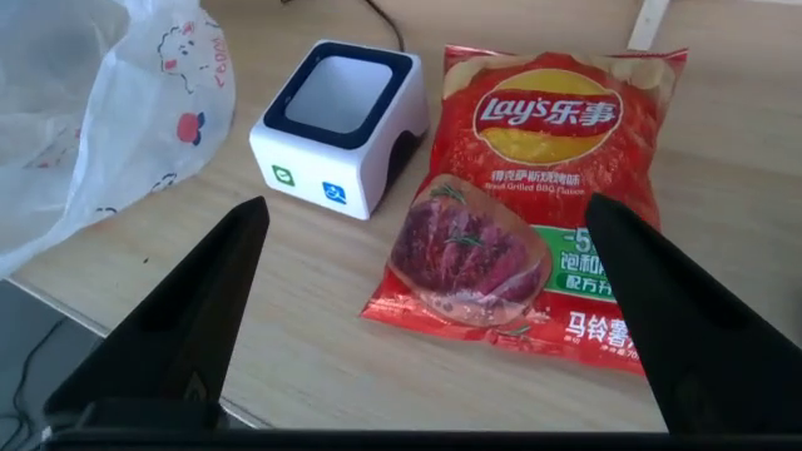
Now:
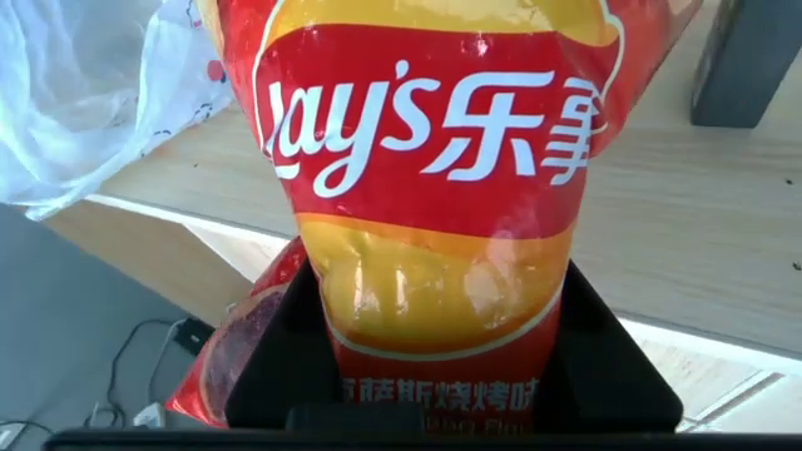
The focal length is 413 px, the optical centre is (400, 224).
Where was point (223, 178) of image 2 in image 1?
hidden
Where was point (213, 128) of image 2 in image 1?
[174, 204]
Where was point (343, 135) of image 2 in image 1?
moved
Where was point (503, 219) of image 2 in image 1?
moved
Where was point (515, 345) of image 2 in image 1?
moved
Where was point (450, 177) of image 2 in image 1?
moved
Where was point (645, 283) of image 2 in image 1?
out of view
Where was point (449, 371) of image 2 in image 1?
moved
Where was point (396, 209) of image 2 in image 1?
moved
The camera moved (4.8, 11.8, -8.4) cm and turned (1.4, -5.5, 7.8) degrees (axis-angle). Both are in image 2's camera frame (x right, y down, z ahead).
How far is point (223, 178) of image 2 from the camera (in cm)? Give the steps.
In image 1: hidden, so can't triangulate
Depth ≈ 39.1 cm
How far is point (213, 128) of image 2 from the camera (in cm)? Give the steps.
In image 1: (174, 204)
Lens distortion: small
Without the rotation = (174, 204) rotated by (-1.4, 5.5, -7.8) degrees = (223, 242)
Disparity in y = 242 - 128 = 114 px
Pixels from centre = 242 - 224 = 18 px
Depth = (focal length · move down - pixels from centre · move ahead) / disparity = (413 · 11.8 - 18 · (-8.4)) / 114 = (4873.4 - (-151.2)) / 114 = 5024.6 / 114 = 44.1 cm
